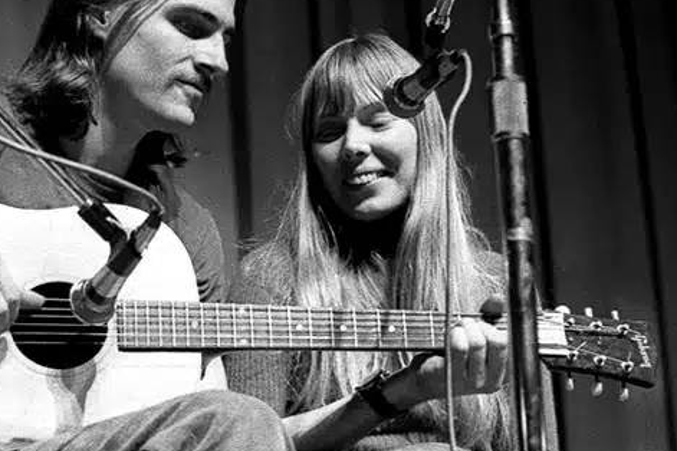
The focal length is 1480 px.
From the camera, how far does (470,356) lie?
1.81 metres

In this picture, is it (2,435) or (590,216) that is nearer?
(2,435)

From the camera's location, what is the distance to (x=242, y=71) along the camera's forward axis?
3.08m

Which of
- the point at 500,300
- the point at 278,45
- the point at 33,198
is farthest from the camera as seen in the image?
the point at 278,45

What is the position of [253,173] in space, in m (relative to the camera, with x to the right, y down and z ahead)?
(-0.17, -0.10, 2.98)

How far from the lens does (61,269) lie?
175cm

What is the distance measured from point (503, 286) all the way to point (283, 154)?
91cm

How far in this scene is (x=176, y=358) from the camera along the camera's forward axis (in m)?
1.81

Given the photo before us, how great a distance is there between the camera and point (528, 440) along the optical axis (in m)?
1.28

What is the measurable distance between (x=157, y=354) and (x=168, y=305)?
2.4 inches

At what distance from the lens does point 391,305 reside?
7.00 feet

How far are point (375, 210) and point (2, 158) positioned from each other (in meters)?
0.59

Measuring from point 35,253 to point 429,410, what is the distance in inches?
23.9

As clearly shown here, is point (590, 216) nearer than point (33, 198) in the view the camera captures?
No

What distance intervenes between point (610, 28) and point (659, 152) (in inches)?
11.8

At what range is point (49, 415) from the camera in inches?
64.7

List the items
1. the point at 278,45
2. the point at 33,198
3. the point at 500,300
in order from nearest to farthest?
the point at 500,300 → the point at 33,198 → the point at 278,45

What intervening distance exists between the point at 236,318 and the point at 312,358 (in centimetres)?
26

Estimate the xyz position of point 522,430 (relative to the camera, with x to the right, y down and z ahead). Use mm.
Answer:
(159, 177, 1282)

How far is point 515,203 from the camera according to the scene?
1.33 m

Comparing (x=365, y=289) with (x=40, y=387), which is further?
(x=365, y=289)

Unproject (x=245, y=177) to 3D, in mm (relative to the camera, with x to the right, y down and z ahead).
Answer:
(-189, -97, 3008)

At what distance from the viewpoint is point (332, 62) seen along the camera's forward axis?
227 centimetres
